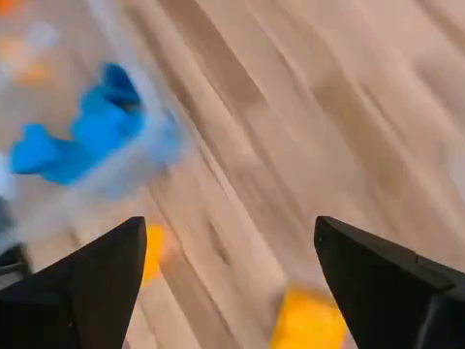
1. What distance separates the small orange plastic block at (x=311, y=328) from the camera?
Roughly 30.6 cm from the viewpoint.
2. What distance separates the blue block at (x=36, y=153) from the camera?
Roughly 38.2 cm from the viewpoint.
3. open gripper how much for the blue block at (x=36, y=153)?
My estimate is 6.0 cm.
